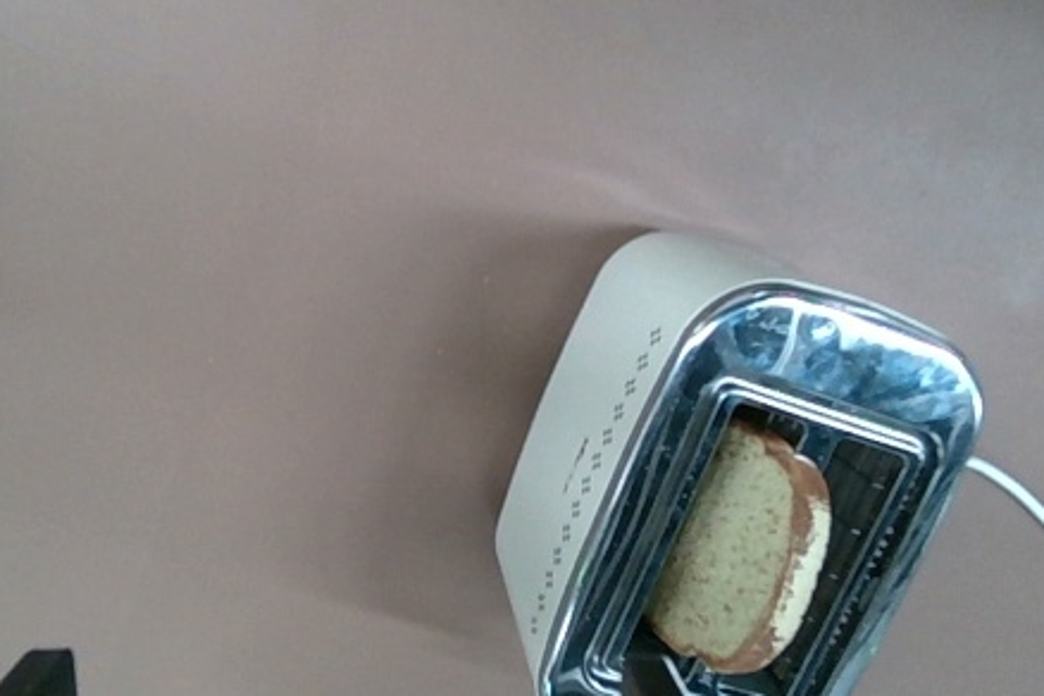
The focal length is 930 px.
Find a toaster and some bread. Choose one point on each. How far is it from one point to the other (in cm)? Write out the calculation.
Toaster: at (690, 342), depth ≈ 39.6 cm
Bread: at (732, 592), depth ≈ 39.9 cm
Difference across the image ≈ 11.0 cm
Depth difference = 39.9 − 39.6 = 0.3 cm
Straight-line distance = √(difference across the image² + depth difference²) = √(11.0² + 0.3²) = 11.0 cm
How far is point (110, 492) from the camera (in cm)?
58.3
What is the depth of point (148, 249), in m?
0.55
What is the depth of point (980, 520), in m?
0.63
